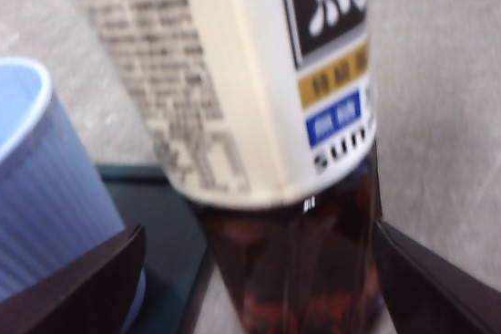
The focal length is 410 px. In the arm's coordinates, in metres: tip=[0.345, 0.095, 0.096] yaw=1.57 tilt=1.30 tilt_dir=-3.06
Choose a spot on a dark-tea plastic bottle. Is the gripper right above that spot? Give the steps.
Dark-tea plastic bottle: pixel (260, 101)
Spot straight below the gripper: (278, 278)
Gap right in the picture ≈ 0.014 m (measured parallel to the ground, though from here the point appears left of the landing spot)
Gap up in the picture ≈ -0.009 m (measured parallel to the ground, though from here the point appears above the landing spot)
Picture right, in the arm's axes = (cos(yaw), sin(yaw)) = (cos(1.57), sin(1.57)) = (0.001, 1.000)
Picture up, in the arm's axes = (-sin(yaw), cos(yaw)) = (-1.000, 0.001)
Move = gap right × picture right + gap up × picture up = 0.014 × (0.001, 1.000) + (-0.009) × (-1.000, 0.001) = (0.009, 0.014) m
Goal = tip + move = (0.345, 0.095) + (0.009, 0.014) = (0.354, 0.109) m
Length of the move = √(0.009² + 0.014²) = 0.017 m
Lined up (within 0.02 m)? 0.017 < 0.02, so yes
